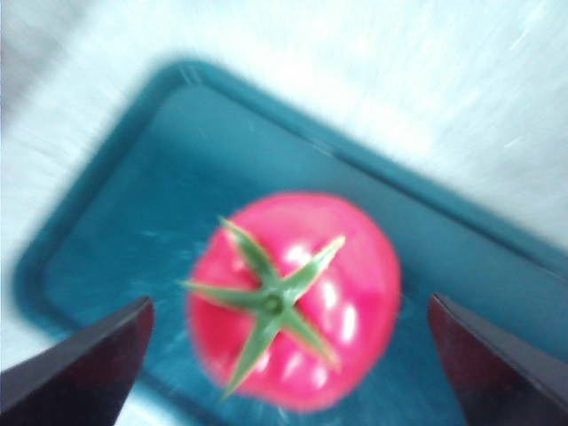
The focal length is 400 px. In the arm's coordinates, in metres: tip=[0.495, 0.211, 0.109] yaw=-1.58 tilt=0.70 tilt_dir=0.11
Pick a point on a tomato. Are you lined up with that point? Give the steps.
Tomato: at (293, 301)
Where the gripper would land, going straight down: (294, 307)
Gap right in the picture ≈ 0.000 m
Gap up in the picture ≈ 0.002 m
Picture right, in the arm's axes = (cos(yaw), sin(yaw)) = (cos(-1.58), sin(-1.58)) = (-0.009, -1.000)
Picture up, in the arm's axes = (-sin(yaw), cos(yaw)) = (1.000, -0.009)
Move = gap right * picture right + gap up * picture up = 0.000 * (-0.009, -1.000) + 0.002 * (1.000, -0.009) = (0.002, 0.000) m
New position = tip + move = (0.495, 0.211) + (0.002, 0.000) = (0.497, 0.211) m
Distance to move = sqrt(0.002^2 + 0.000^2) = 0.002 m
Lined up (within 0.02 m)? 0.002 < 0.02, so yes
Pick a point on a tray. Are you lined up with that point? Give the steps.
Tray: at (134, 204)
Where the gripper would land, going straight down: (294, 307)
Gap right in the picture ≈ -0.085 m
Gap up in the picture ≈ 0.054 m
Picture right, in the arm's axes = (cos(yaw), sin(yaw)) = (cos(-1.58), sin(-1.58)) = (-0.009, -1.000)
Picture up, in the arm's axes = (-sin(yaw), cos(yaw)) = (1.000, -0.009)
Move = gap right * picture right + gap up * picture up = -0.085 * (-0.009, -1.000) + 0.054 * (1.000, -0.009) = (0.055, 0.085) m
New position = tip + move = (0.495, 0.211) + (0.055, 0.085) = (0.550, 0.296) m
Distance to move = sqrt(0.055^2 + 0.085^2) = 0.101 m
Lined up (within 0.02 m)? 0.101 >= 0.02, so no
